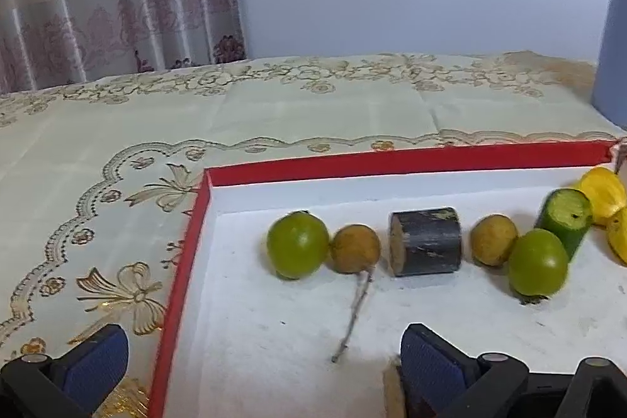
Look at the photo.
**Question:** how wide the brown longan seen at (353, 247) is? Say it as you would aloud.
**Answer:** Twenty-seven millimetres.

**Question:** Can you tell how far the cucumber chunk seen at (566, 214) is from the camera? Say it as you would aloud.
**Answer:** Two hundred twenty-seven millimetres.

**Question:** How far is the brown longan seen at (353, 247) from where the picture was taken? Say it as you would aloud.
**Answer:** Two hundred forty-three millimetres.

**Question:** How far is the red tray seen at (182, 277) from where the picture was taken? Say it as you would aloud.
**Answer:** Two hundred thirty millimetres.

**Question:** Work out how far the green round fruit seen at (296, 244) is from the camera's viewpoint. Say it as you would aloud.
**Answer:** Two hundred forty-three millimetres.

